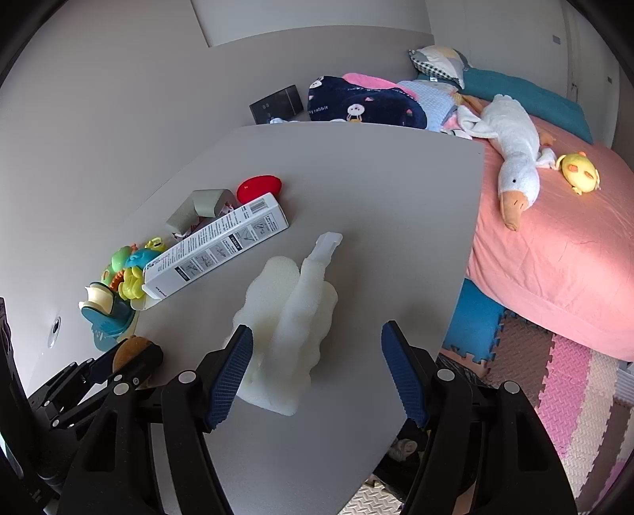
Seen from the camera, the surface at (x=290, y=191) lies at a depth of 24.6 centimetres.
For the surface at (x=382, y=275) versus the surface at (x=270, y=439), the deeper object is the surface at (x=382, y=275).
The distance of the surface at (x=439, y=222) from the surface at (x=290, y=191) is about 15.0 centimetres.
